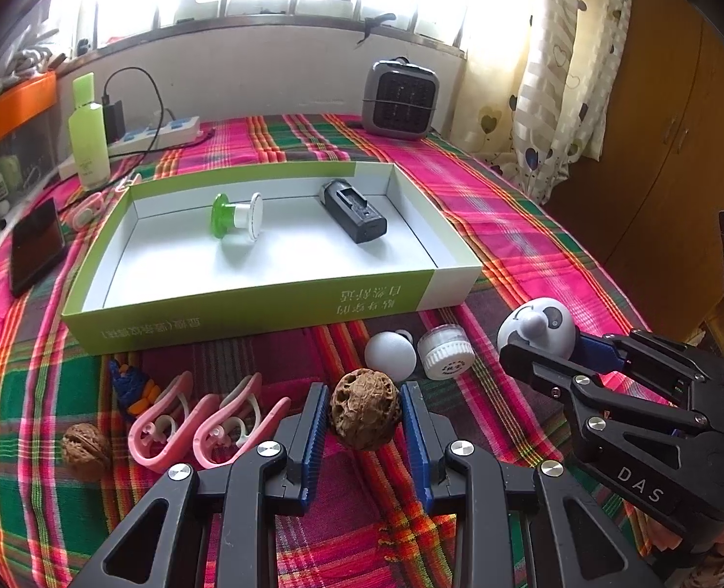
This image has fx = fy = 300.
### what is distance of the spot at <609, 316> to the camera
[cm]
22.2 centimetres

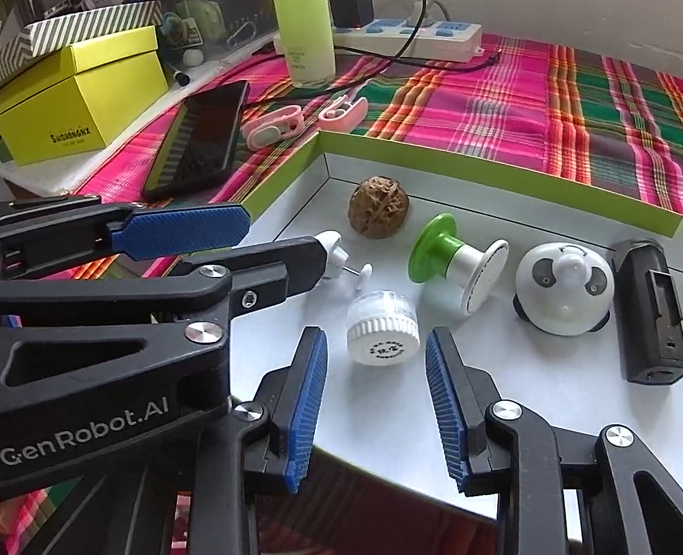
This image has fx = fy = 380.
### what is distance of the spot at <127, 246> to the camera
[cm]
12.0 centimetres

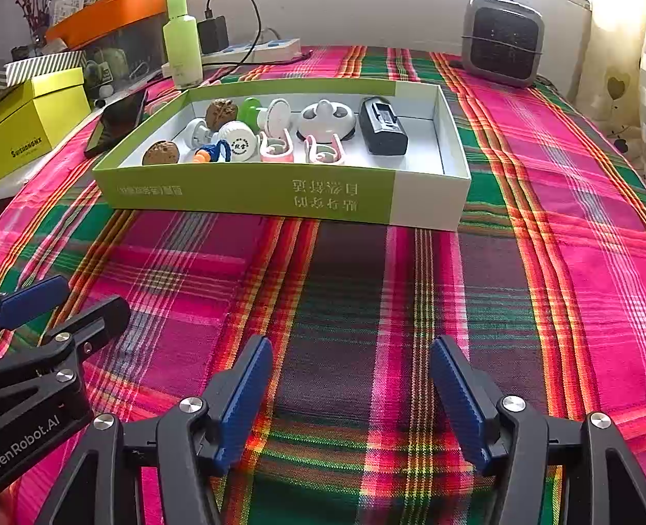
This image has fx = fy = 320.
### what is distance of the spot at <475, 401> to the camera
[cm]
7.1 centimetres

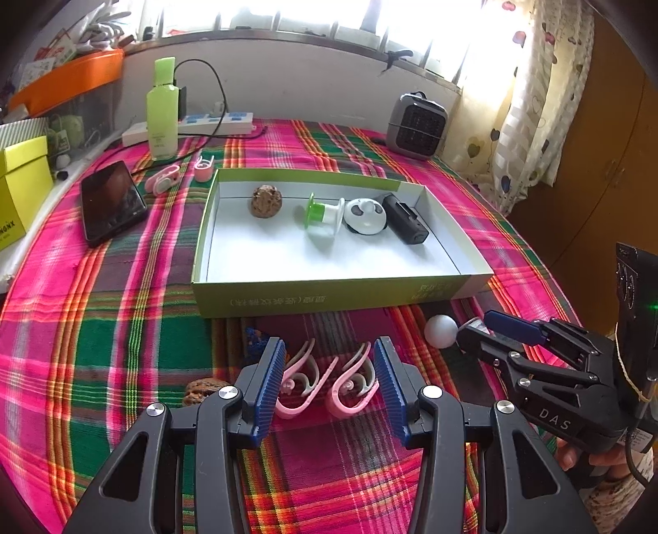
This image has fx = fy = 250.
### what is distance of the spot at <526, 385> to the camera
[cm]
9.1 centimetres

